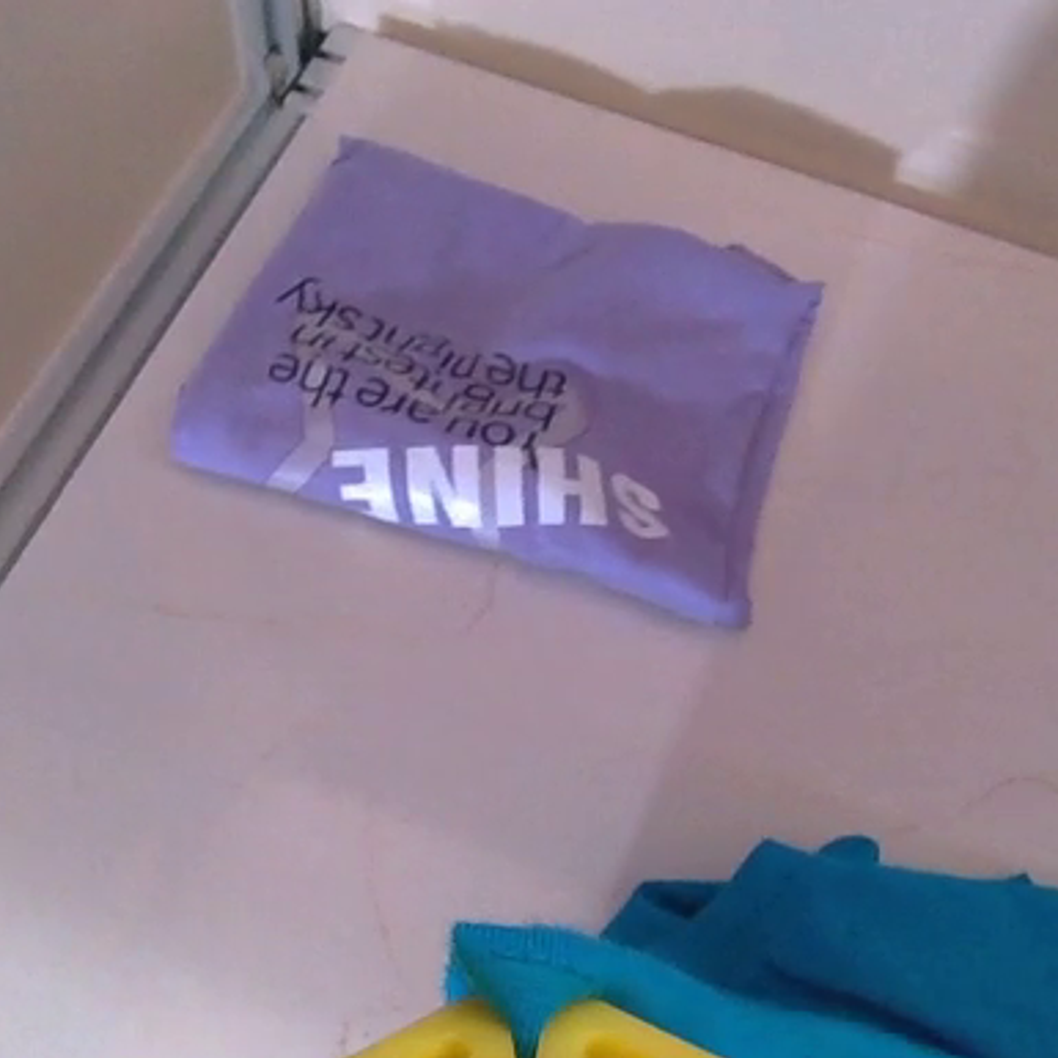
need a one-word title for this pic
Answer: Laundry
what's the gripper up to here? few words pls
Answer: folding clothes
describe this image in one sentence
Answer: A yellow gripper holds teal fabric on a pale surface, with a folded purple garment printed with "SHINE" lying upside down nearby.
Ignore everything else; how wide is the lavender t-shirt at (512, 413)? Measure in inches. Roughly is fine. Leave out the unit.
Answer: 9
